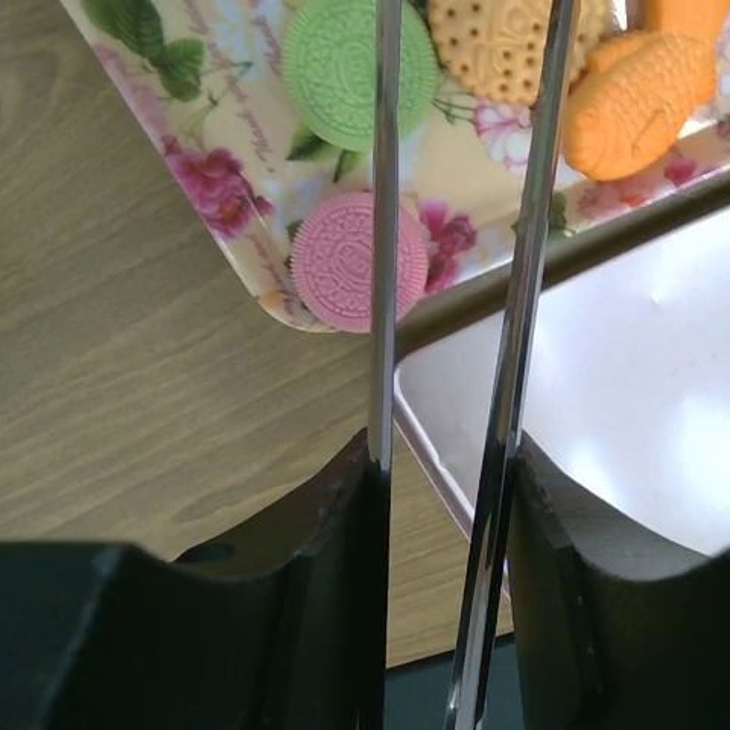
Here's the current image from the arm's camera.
Operator: The beige waffle round at pixel (481, 46): still ahead of the fingertips after they advance 6.6 inches in the direction they face? True or false?
Robot: false
Operator: Tell me how far the end effector's fingertips are from the green cookie at pixel (336, 69).
Robot: 4.3 inches away.
Operator: The beige waffle round at pixel (481, 46): left or right of the hand?
Robot: The answer is right.
